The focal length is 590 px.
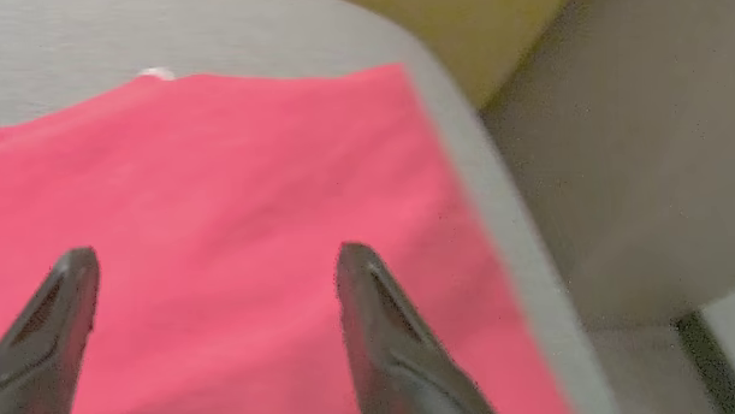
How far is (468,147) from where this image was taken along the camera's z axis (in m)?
0.330

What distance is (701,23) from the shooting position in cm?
49.6

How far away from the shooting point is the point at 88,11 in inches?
11.12

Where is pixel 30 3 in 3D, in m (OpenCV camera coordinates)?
(-0.168, -0.105, 0.271)

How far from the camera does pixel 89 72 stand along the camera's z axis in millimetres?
252

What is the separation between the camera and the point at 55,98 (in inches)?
9.20

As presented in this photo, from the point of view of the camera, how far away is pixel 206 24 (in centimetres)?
30.7

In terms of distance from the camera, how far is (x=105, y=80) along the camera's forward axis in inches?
9.98

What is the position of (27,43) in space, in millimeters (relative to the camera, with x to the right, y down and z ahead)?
(-157, -78, 251)

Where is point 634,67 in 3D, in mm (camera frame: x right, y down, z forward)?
(209, -112, 548)

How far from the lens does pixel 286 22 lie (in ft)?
1.080

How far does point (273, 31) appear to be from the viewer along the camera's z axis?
0.321m
